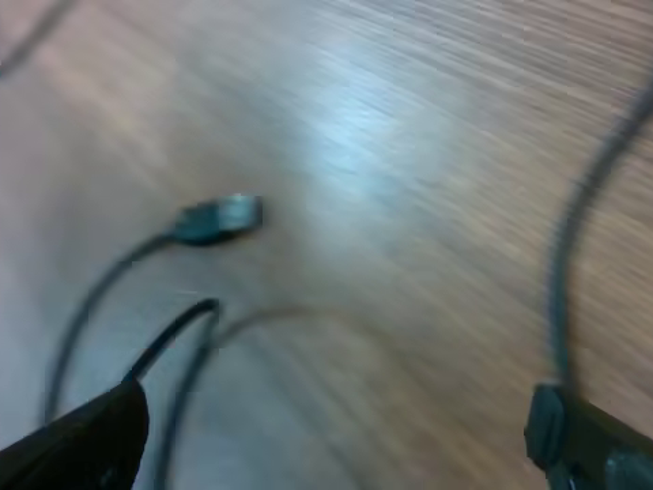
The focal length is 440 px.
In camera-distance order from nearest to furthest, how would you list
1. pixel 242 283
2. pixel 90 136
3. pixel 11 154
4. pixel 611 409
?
1. pixel 611 409
2. pixel 242 283
3. pixel 90 136
4. pixel 11 154

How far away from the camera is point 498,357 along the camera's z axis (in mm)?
114

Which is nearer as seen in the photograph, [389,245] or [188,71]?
[389,245]

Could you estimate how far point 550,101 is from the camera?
0.125 meters

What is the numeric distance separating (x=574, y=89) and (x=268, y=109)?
10.5 centimetres

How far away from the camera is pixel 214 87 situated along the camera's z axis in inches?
7.33

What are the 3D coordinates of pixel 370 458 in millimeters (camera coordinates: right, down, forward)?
(12, 59, 121)

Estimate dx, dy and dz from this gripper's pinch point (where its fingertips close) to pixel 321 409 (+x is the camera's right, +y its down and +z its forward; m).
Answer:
(-0.005, 0.014, 0.036)

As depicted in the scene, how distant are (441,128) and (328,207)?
0.044 metres

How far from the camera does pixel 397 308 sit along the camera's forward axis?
0.129 meters

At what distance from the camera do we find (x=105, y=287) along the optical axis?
0.182 metres

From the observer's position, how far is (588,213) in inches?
4.47

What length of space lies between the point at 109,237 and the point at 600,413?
0.601 feet

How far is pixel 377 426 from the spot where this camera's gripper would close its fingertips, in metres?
0.034

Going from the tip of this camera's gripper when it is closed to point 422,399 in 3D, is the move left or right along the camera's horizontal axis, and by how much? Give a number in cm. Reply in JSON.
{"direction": "right", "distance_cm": 2.2}

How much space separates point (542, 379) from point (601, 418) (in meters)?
0.035

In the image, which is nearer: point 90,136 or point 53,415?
point 53,415

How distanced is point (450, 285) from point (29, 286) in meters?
0.187

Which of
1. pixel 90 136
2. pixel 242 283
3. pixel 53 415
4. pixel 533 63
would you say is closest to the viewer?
pixel 533 63

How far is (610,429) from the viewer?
0.070 m

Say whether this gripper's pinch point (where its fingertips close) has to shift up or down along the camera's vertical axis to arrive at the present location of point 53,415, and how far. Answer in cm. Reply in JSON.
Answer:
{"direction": "down", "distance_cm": 3.2}

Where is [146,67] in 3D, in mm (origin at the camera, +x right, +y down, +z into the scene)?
(-84, -83, 209)

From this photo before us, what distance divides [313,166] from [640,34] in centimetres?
10.4

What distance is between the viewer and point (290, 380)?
0.137 meters

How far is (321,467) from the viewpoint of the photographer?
12.6 cm

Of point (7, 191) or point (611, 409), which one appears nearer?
point (611, 409)

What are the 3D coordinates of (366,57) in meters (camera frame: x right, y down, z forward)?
(0.015, -0.067, 0.157)
